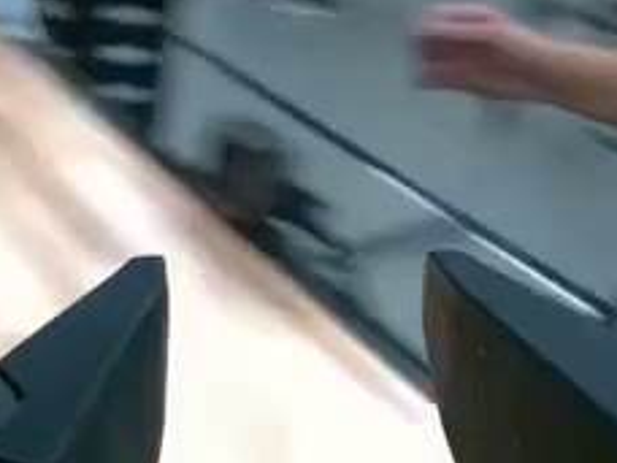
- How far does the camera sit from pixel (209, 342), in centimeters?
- The camera is 40 cm from pixel (209, 342).
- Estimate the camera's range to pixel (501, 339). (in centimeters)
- 9 cm from the camera.
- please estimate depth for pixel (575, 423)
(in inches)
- About 3 in.
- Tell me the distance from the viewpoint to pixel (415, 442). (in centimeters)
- Around 37 cm.
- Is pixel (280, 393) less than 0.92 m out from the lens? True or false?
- true
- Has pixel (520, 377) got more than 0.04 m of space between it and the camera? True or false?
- true
